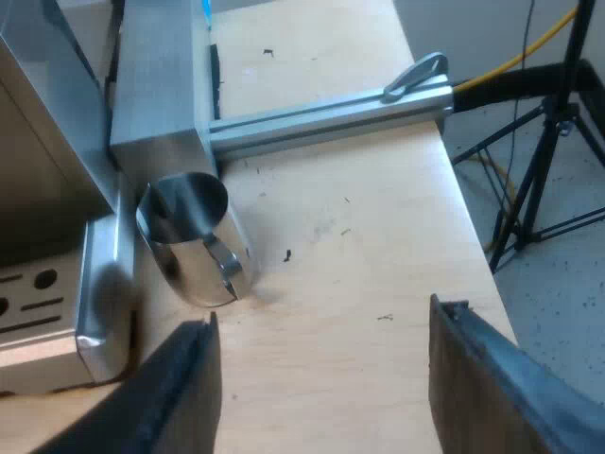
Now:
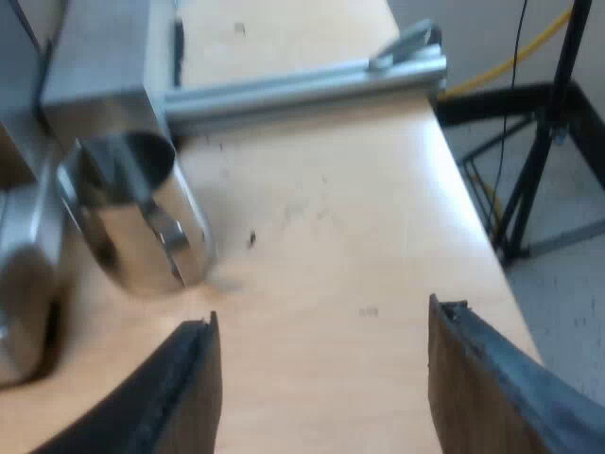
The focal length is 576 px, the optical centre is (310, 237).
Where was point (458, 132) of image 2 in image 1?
[474, 116]
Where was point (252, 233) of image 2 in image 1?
[288, 249]
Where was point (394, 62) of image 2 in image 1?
[405, 91]
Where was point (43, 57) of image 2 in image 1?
[103, 96]
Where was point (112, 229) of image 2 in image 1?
[179, 255]
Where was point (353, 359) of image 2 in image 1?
[374, 356]
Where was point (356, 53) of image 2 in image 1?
[372, 74]
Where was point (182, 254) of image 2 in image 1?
[236, 276]
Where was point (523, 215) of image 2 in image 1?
[534, 200]
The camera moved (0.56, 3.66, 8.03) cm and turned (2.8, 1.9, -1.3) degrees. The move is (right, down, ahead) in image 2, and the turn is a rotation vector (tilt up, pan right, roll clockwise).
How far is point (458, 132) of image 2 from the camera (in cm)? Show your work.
Match in image 1: (474, 116)
Lens distortion: small
Without the rotation = (474, 116) rotated by (-2.8, -1.9, 1.3) degrees = (455, 150)
Parallax in y = 150 − 132 = 18 px
Pixels from centre = 150 − 237 = -87 px
Depth = (focal length × move down − pixels from centre × move ahead) ÷ parallax = (576 × 3.66 − (-87) × 8.03) ÷ 18 = (2108.16 − (-698.61)) ÷ 18 = 2806.77 ÷ 18 = 155.9 cm
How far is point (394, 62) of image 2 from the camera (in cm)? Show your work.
Match in image 1: (405, 91)
Lens distortion: small
Without the rotation = (405, 91) rotated by (-2.8, -1.9, 1.3) degrees = (387, 123)
Parallax in y = 123 − 62 = 61 px
Pixels from centre = 123 − 237 = -114 px
Depth = (focal length × move down − pixels from centre × move ahead) ÷ parallax = (576 × 3.66 − (-114) × 8.03) ÷ 61 = (2108.16 − (-915.42)) ÷ 61 = 3023.58 ÷ 61 = 49.6 cm
